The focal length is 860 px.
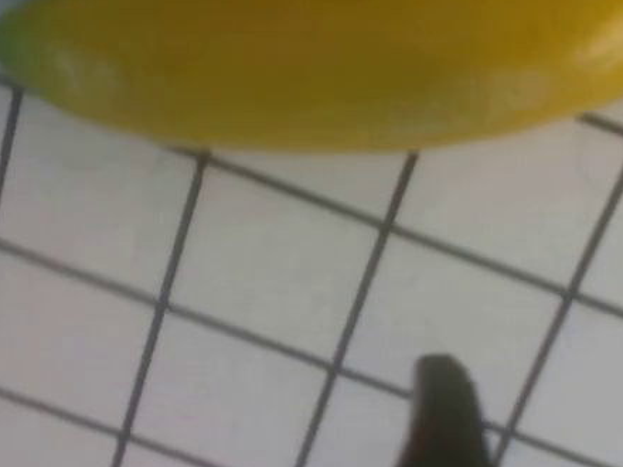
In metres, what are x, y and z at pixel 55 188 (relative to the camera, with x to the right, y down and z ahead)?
(-0.066, -0.012, 0.224)

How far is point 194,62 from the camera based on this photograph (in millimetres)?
178

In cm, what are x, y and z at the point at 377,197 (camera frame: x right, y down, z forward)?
(1.6, -0.9, 21.4)

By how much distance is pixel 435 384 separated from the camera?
0.10 metres

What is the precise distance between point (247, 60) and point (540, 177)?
0.257 feet

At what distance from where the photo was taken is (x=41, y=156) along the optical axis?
0.729 ft

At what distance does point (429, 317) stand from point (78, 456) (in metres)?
0.11

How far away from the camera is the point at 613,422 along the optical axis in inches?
8.67

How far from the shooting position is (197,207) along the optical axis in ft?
0.72

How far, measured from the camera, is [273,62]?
175 millimetres

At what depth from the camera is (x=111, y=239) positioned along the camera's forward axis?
22.5 cm

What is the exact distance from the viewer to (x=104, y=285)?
9.00 inches

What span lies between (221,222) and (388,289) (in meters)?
0.05

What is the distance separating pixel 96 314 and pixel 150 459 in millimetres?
44

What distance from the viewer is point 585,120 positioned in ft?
0.67

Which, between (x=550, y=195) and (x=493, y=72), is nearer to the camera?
(x=493, y=72)

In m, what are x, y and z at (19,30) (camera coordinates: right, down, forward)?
(-0.063, -0.044, 0.188)

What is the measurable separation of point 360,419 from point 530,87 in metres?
0.10

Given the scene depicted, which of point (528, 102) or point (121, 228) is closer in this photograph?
point (528, 102)

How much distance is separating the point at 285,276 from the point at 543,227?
0.07 meters

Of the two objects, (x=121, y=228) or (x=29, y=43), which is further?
(x=121, y=228)
